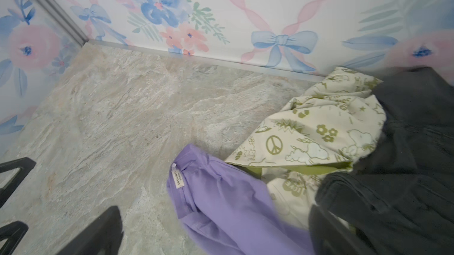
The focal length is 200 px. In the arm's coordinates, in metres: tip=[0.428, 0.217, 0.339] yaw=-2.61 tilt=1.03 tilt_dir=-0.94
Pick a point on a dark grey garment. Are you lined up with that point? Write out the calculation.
Dark grey garment: at (441, 171)
Going straight down, the gripper lands at: (241, 229)
Gap right in the picture ≈ 0.302 m
Gap up in the picture ≈ 0.066 m
Picture right, in the arm's axes = (cos(yaw), sin(yaw)) = (cos(-2.61), sin(-2.61)) = (-0.862, -0.507)
Picture up, in the arm's axes = (-sin(yaw), cos(yaw)) = (0.507, -0.862)
Move = gap right × picture right + gap up × picture up = 0.302 × (-0.862, -0.507) + 0.066 × (0.507, -0.862) = (-0.227, -0.210) m
New position = tip + move = (0.428, 0.217) + (-0.227, -0.210) = (0.201, 0.007) m
Length of the move = √((-0.227)² + (-0.210)²) = 0.309 m
Lined up (within 0.02 m)? 0.309 ≥ 0.02, so no
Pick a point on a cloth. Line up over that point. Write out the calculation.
Cloth: at (224, 211)
Going straight down, the gripper lands at: (241, 229)
Gap right in the picture ≈ -0.025 m
Gap up in the picture ≈ 0.022 m
Picture right, in the arm's axes = (cos(yaw), sin(yaw)) = (cos(-2.61), sin(-2.61)) = (-0.862, -0.507)
Picture up, in the arm's axes = (-sin(yaw), cos(yaw)) = (0.507, -0.862)
Move = gap right × picture right + gap up × picture up = -0.025 × (-0.862, -0.507) + 0.022 × (0.507, -0.862) = (0.033, -0.006) m
New position = tip + move = (0.428, 0.217) + (0.033, -0.006) = (0.461, 0.211) m
Length of the move = √(0.033² + (-0.006)²) = 0.034 m
Lined up to begin with (within 0.02 m)? 0.034 ≥ 0.02, so no
